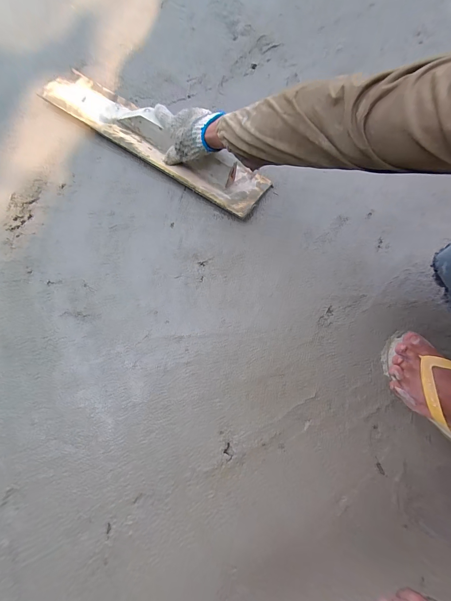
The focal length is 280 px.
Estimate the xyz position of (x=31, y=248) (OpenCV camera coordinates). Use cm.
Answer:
(-40.7, -10.9, 58.1)

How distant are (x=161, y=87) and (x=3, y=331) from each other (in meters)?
0.65

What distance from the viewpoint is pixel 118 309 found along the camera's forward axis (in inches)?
21.50

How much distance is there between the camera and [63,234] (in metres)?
0.59

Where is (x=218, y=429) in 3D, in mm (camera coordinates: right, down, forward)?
(-12, 231, 494)

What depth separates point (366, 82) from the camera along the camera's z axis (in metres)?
0.27

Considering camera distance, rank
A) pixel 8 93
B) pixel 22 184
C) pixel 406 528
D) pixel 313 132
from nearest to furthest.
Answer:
pixel 313 132 → pixel 406 528 → pixel 22 184 → pixel 8 93

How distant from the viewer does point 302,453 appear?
1.582 feet

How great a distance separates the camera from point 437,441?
0.49 metres

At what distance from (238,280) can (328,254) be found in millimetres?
196

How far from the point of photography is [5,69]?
2.516ft

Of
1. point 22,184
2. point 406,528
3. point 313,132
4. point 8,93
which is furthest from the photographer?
point 8,93

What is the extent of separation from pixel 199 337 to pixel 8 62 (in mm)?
946

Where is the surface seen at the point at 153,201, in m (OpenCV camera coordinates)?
(-0.159, -0.217, 0.606)

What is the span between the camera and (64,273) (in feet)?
1.87

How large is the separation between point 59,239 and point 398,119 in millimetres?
609

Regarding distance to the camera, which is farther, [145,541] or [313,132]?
[145,541]

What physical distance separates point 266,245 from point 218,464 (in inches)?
16.59

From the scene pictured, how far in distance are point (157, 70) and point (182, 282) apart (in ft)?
1.74

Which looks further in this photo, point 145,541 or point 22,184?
point 22,184

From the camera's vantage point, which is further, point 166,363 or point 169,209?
point 169,209

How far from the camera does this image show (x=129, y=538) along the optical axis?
46.1 centimetres

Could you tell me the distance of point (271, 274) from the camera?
22.01 inches
